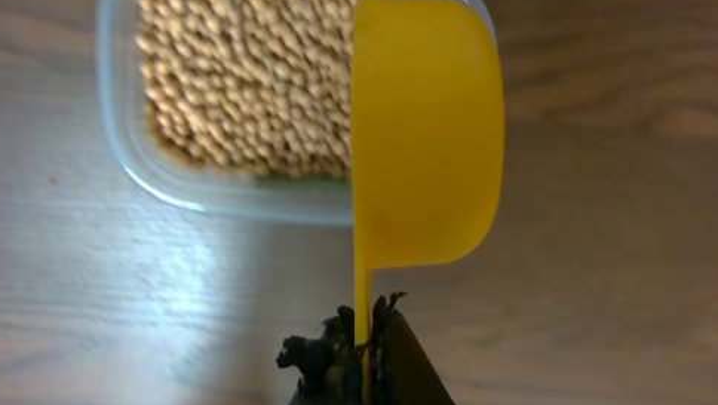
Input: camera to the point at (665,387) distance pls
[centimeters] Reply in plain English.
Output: It's about 43.3 centimeters away.
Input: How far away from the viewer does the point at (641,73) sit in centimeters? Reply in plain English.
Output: The depth is 29.7 centimeters.
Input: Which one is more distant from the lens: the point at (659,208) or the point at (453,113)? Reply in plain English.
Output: The point at (659,208), I'd say.
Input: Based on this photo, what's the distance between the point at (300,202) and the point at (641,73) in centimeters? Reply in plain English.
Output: They're about 23.0 centimeters apart.
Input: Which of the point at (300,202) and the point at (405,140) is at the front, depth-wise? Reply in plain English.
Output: The point at (405,140), by the look of it.
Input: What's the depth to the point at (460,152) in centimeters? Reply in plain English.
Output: Close to 9.7 centimeters.
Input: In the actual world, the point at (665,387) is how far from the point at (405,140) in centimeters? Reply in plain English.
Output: Just about 46.2 centimeters.
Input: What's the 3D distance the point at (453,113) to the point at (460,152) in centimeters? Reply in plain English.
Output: 0.8 centimeters
